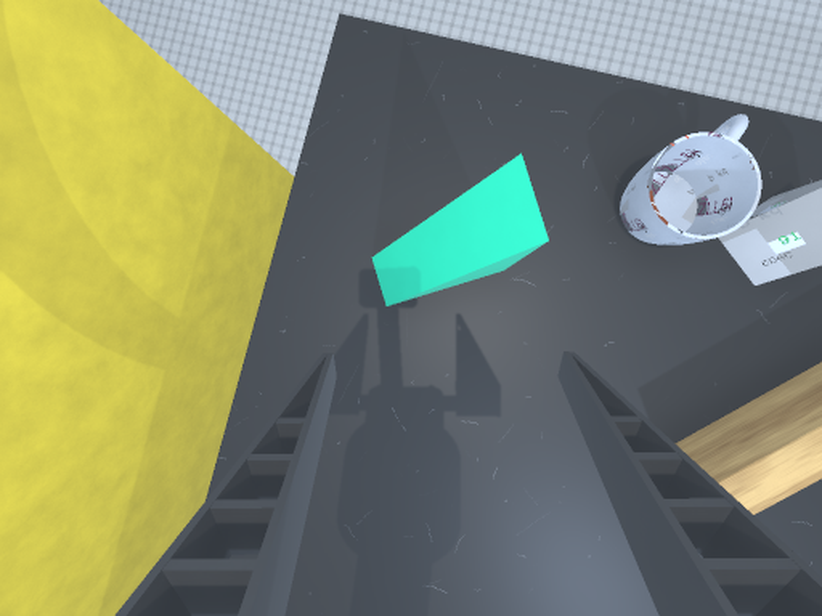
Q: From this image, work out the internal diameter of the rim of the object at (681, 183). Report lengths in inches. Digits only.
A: 3
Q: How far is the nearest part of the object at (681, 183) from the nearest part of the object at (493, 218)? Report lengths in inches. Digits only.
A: 4
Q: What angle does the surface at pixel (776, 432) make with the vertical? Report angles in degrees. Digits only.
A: 0
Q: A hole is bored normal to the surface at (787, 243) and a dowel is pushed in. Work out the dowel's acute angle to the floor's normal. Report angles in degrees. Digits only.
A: 59
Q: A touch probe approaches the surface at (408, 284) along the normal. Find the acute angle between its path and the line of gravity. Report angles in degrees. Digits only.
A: 54
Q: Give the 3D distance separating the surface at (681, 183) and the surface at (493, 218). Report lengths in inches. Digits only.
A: 9
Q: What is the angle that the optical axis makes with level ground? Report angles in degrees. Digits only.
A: 85
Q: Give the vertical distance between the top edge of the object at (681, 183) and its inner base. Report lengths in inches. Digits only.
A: 2
